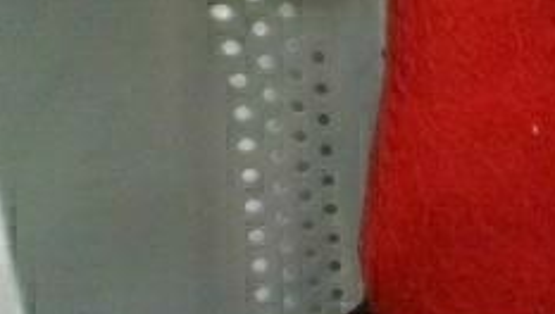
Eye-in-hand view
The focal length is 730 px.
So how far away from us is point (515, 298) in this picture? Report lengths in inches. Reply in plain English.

Relative to the camera, point (515, 298) sits at a depth of 5.0 inches.

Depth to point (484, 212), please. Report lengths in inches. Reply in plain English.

Seen from the camera, point (484, 212) lies at a depth of 5.2 inches.

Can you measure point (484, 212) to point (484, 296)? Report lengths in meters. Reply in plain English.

distance from point (484, 212) to point (484, 296) is roughly 0.015 meters

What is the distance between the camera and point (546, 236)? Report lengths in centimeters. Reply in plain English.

Point (546, 236) appears at a camera distance of 13.1 centimeters.

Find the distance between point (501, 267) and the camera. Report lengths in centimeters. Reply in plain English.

From the lens, point (501, 267) is about 13.0 centimeters away.

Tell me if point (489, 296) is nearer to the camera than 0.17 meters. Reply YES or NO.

YES

